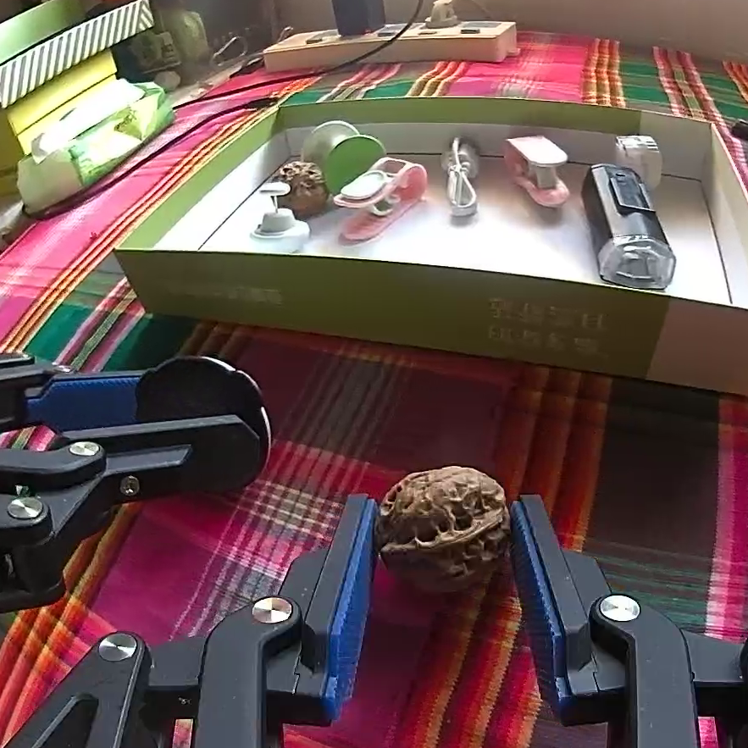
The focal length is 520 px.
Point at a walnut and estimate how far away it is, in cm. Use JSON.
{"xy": [444, 520], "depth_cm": 10.8}
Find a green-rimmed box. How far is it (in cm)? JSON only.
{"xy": [501, 283], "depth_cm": 14.3}
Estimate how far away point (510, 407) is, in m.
0.16
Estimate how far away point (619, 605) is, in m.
0.08
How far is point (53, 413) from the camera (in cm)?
12.9
